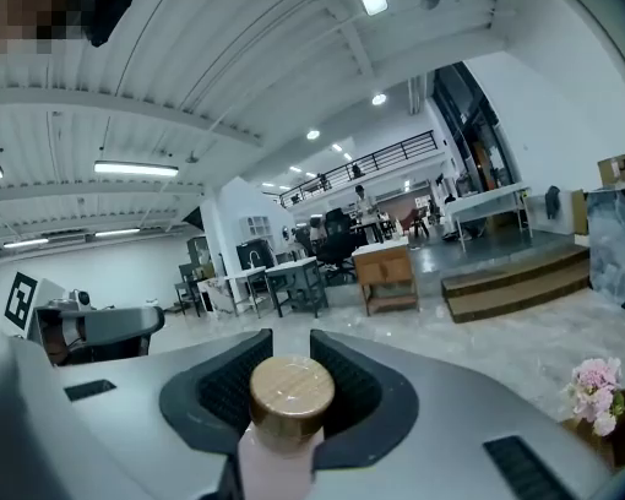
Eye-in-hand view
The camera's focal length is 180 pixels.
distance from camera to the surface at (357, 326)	1938 mm
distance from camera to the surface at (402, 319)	1793 mm
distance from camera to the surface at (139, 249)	4061 mm
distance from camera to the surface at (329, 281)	2940 mm
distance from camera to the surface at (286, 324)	2487 mm
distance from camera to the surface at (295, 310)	2919 mm
